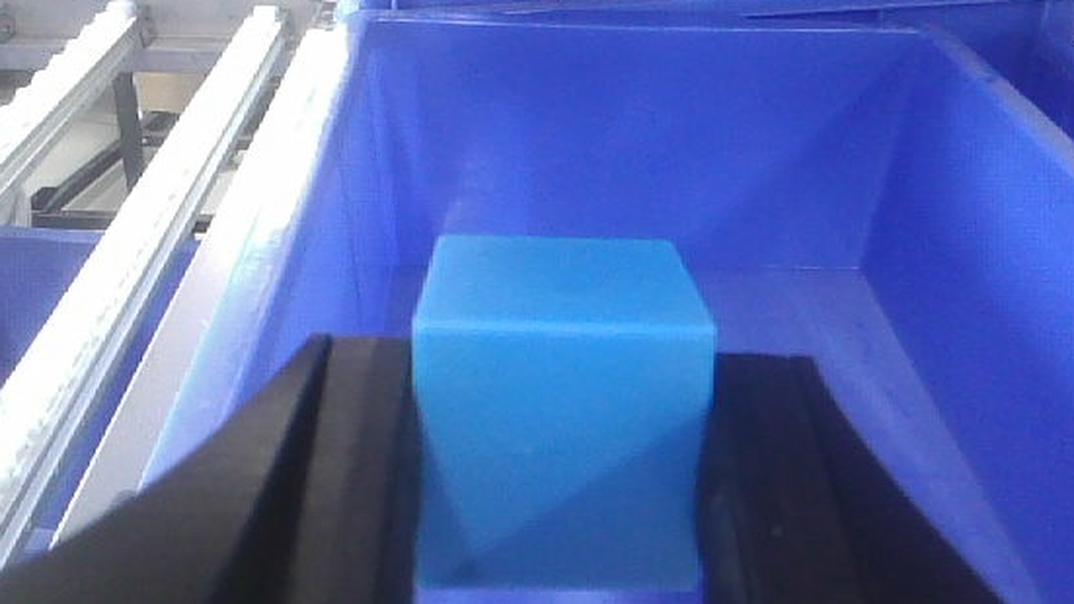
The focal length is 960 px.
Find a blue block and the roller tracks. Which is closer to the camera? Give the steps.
Blue block: pixel (556, 408), depth ≈ 11.1 cm
Roller tracks: pixel (110, 254), depth ≈ 64.2 cm
Compare the depths: 11.1 < 64.2
Answer: blue block
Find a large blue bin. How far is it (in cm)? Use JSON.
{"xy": [614, 135], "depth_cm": 58.3}
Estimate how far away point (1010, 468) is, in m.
0.456
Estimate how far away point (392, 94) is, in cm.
56.7
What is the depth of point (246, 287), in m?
0.322
